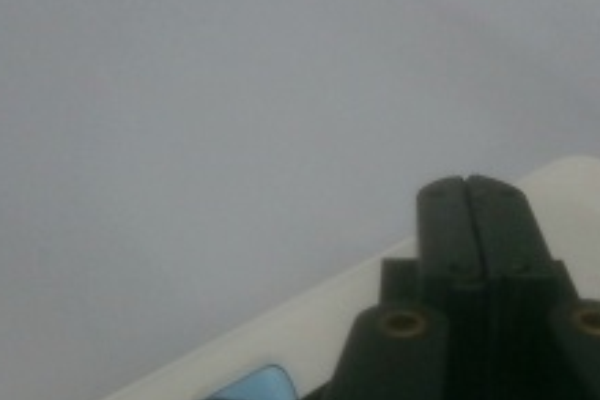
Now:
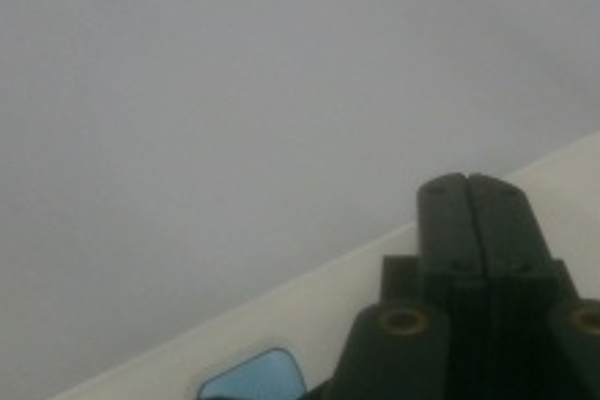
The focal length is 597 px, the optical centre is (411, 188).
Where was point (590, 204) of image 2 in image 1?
[556, 224]
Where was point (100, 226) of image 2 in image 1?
[114, 263]
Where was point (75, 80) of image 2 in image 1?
[92, 132]
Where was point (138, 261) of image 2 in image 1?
[149, 294]
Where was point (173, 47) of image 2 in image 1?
[180, 99]
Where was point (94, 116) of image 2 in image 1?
[109, 163]
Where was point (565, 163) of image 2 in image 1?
[533, 187]
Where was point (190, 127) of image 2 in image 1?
[196, 170]
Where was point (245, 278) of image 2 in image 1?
[247, 306]
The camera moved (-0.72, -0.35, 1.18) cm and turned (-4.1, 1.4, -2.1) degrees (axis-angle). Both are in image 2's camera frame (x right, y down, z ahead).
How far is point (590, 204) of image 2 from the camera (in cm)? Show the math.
Match in image 1: (556, 224)
Lens distortion: small
Without the rotation = (556, 224) rotated by (4.1, -1.4, 2.1) degrees = (540, 186)
Shift in x = 540 - 590 = -50 px
Pixels from centre = 540 - 411 = 129 px
Depth = (focal length × move right - pixels from centre × move ahead) / shift = (597 × (-0.72) - 129 × 1.18) / (-50) = (-429.84 - 152.22) / (-50) = -582.06 / (-50) = 11.6 cm
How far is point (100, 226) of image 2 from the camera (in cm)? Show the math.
Match in image 1: (114, 263)
Lens distortion: small
Without the rotation = (114, 263) rotated by (4.1, -1.4, 2.1) degrees = (96, 209)
Shift in y = 209 - 226 = -17 px
Pixels from centre = 209 - 188 = 21 px
Depth = (focal length × move down - pixels from centre × move ahead) / shift = (597 × (-0.35) - 21 × 1.18) / (-17) = (-208.95 - 24.78) / (-17) = -233.73 / (-17) = 13.7 cm
